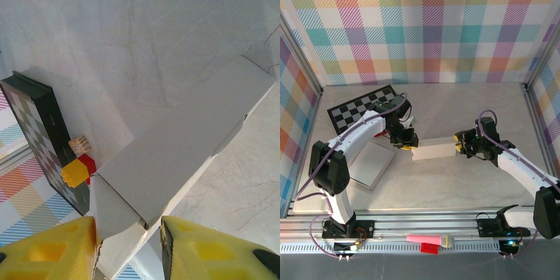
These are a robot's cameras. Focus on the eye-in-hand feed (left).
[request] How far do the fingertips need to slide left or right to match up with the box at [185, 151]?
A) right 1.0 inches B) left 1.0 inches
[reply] A
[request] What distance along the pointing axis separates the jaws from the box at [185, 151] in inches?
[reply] 0.8 inches
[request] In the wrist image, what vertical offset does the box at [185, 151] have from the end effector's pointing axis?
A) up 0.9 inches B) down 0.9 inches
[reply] A
